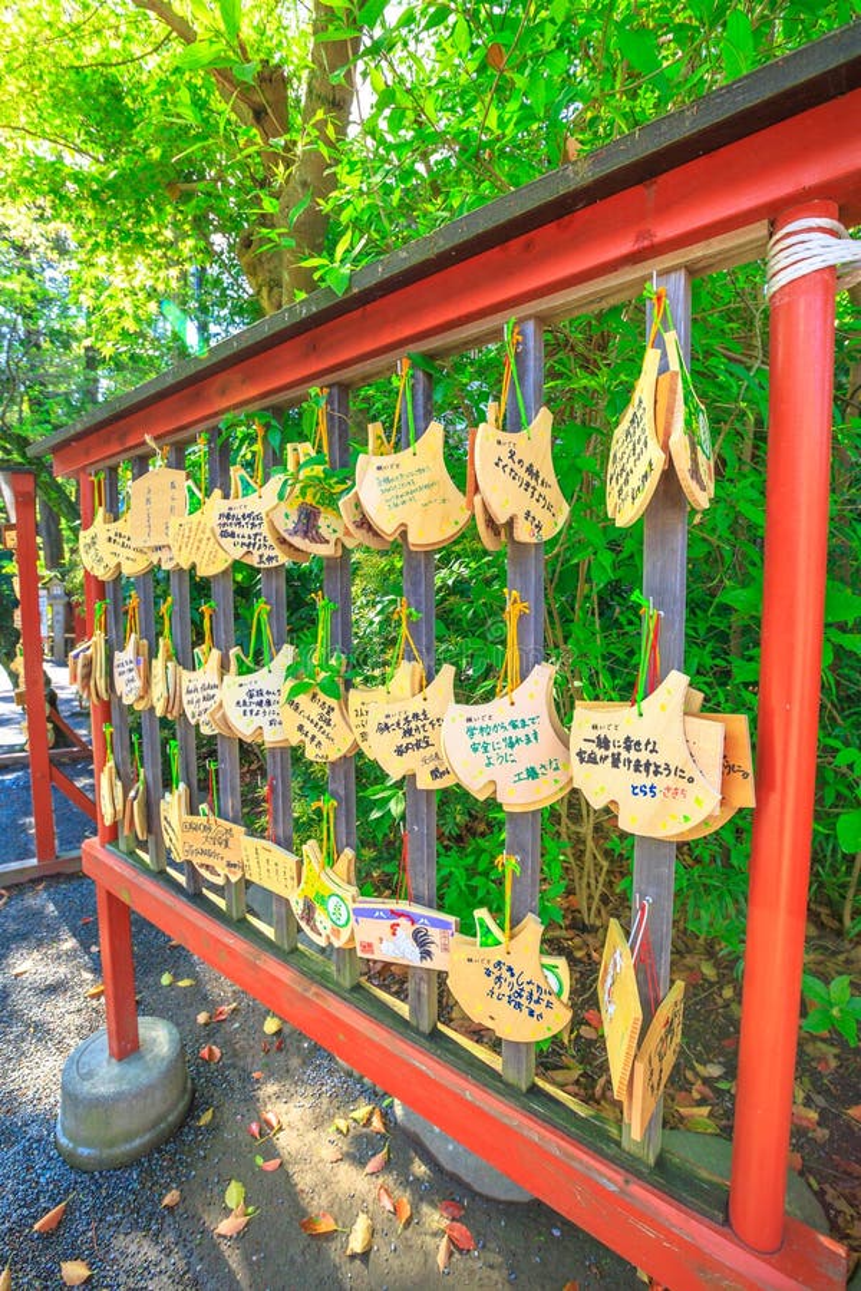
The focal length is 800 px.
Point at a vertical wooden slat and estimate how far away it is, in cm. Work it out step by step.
Position in the image: (673, 657)
Edges: (645, 1159), (680, 270)
Size in pixels = √((680 − 645)² + (1159 − 270)²) = 890 px
True size ≈ 60.8 cm
Distance = focal length × true size ÷ size in pixels = 800 × 60.8 ÷ 890 = 54.7 cm
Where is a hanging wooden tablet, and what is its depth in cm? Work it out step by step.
Position in the image: (636, 451)
Edges: (623, 527), (652, 346)
Size in pixels = √((652 − 623)² + (527 − 346)²) = 183 px
True size ≈ 11.9 cm
Distance = focal length × true size ÷ size in pixels = 800 × 11.9 ÷ 183 = 52.0 cm
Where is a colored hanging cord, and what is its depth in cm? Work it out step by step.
Position in the image: (511, 643)
Edges: (511, 702), (515, 588)
Size in pixels = √((515 − 511)² + (702 − 588)²) = 114 px
True size ≈ 8.8 cm
Distance = focal length × true size ÷ size in pixels = 800 × 8.8 ÷ 114 = 61.8 cm
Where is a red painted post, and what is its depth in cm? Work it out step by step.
Position in the image: (787, 739)
Edges: (758, 1248), (822, 201)
Size in pixels = √((822 − 758)² + (1248 − 201)²) = 1049 px
True size ≈ 65.6 cm
Distance = focal length × true size ÷ size in pixels = 800 × 65.6 ÷ 1049 = 50.0 cm
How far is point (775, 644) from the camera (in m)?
0.504
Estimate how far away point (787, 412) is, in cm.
48.9
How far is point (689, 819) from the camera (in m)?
0.516
